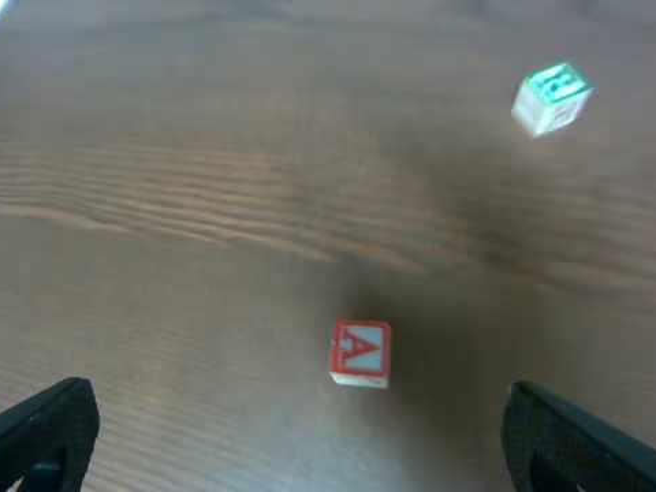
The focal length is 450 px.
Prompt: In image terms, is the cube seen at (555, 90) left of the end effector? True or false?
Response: False.

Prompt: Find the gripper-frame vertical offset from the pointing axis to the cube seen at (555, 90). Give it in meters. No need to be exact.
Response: 0.04 meters up.

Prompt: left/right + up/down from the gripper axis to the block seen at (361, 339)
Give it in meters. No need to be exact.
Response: 0.04 meters right, then 0.08 meters down.

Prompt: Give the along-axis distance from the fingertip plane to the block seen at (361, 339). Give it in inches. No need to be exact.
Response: 5 inches.

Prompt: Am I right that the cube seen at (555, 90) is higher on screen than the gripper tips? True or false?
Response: True.

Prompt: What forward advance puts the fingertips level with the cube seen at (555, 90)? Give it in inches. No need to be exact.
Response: 9 inches.

